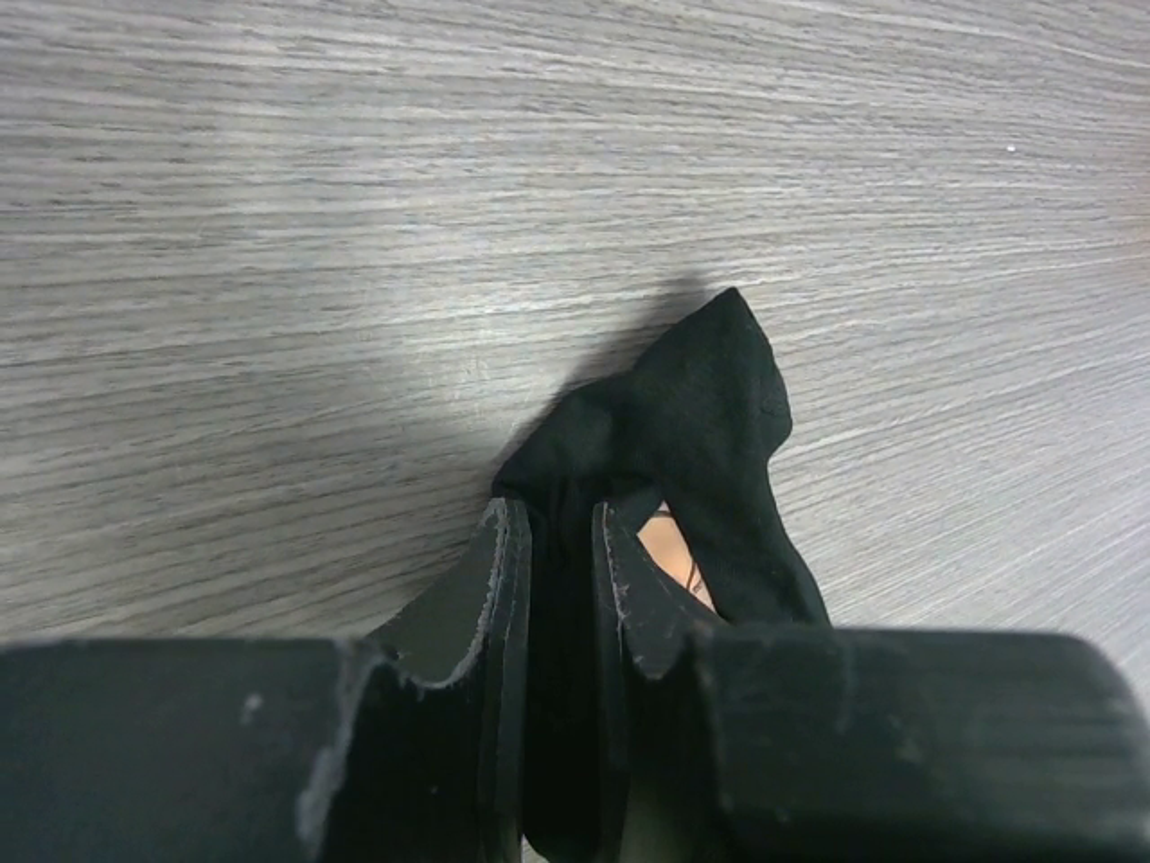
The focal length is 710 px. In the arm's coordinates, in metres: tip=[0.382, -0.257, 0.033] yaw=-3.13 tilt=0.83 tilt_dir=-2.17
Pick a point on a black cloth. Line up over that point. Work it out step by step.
Black cloth: pixel (680, 430)
Going straight down, the gripper lands at: (520, 499)
Offset right in the image ≈ 0.039 m
Offset up in the image ≈ 0.014 m
Image right, in the arm's axes = (cos(yaw), sin(yaw)) = (cos(-3.13), sin(-3.13)) = (-1.000, -0.012)
Image up, in the arm's axes = (-sin(yaw), cos(yaw)) = (0.012, -1.000)
Move = offset right * image right + offset up * image up = 0.039 * (-1.000, -0.012) + 0.014 * (0.012, -1.000) = (-0.039, -0.014) m
Target = tip + move = (0.382, -0.257) + (-0.039, -0.014) = (0.343, -0.271) m
Distance to move = sqrt((-0.039)^2 + (-0.014)^2) = 0.041 m
Lined up before moving (within 0.02 m)? 0.041 >= 0.02, so no
